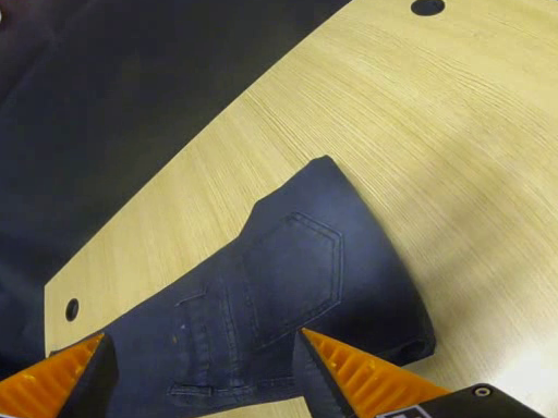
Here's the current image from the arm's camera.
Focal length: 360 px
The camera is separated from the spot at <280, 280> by 30.1 centimetres.
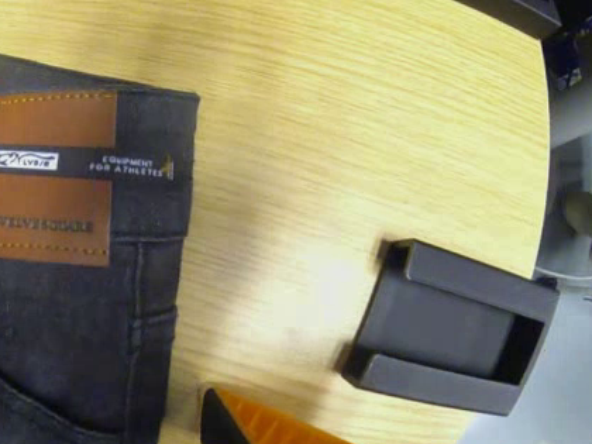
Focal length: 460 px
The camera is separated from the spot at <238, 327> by 14.3 centimetres.
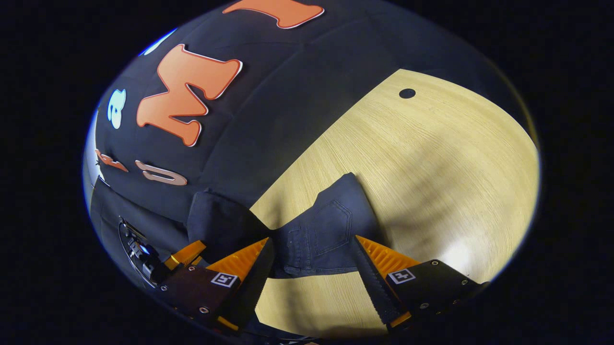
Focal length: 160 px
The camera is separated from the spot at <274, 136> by 47.0 centimetres.
